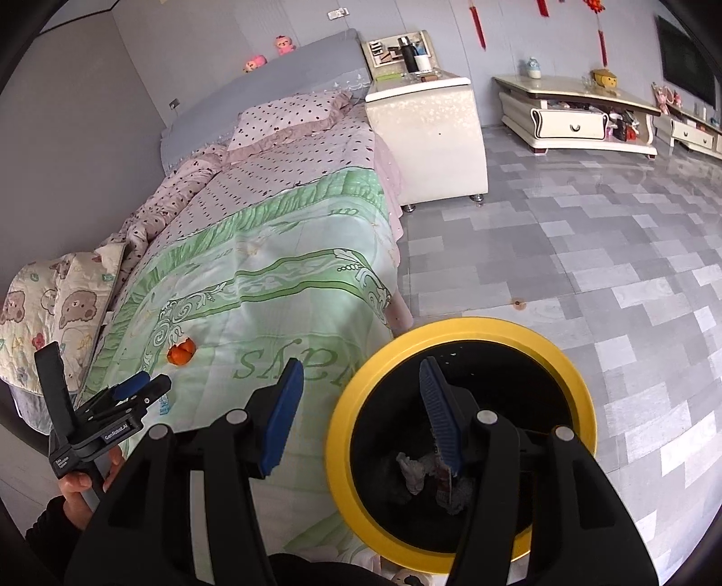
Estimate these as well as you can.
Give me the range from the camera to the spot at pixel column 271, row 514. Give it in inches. 9.2 inches.
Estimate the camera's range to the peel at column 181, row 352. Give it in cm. 44.2 centimeters.
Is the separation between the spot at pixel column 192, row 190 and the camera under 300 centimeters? Yes.
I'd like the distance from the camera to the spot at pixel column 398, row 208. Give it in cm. 99.5 centimeters.
